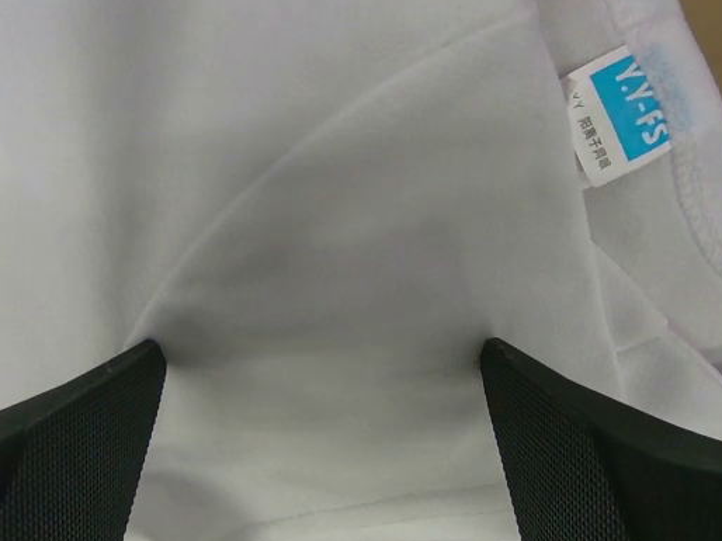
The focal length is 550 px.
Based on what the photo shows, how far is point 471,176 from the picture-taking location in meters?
0.13

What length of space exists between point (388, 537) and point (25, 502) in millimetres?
113

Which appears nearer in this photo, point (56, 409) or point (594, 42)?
point (56, 409)

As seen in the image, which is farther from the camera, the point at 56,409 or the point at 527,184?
the point at 527,184

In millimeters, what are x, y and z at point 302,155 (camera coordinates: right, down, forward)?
(-14, -27, 131)

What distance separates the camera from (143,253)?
14.2 centimetres

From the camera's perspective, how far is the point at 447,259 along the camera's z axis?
13.9cm

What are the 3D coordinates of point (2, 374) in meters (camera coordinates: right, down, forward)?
(-0.107, 0.031, 0.159)

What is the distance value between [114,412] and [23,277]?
58 mm

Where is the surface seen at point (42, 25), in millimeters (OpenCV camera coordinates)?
(-71, -55, 121)

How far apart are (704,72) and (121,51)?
130 millimetres

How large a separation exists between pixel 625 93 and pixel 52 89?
132 millimetres

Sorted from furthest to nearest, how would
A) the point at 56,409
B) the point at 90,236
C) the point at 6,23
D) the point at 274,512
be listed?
1. the point at 274,512
2. the point at 90,236
3. the point at 6,23
4. the point at 56,409

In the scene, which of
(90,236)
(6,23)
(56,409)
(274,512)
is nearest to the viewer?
(56,409)

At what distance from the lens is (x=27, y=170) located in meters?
0.13

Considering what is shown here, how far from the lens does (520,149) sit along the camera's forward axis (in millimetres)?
131

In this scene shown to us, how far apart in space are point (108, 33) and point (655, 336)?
6.13 inches

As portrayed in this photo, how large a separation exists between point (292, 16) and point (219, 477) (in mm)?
127

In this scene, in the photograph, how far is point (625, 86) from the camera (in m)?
0.13

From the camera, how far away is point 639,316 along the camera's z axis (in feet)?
0.48

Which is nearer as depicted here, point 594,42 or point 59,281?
point 594,42

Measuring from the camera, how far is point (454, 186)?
5.26 inches

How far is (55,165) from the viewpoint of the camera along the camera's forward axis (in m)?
0.13
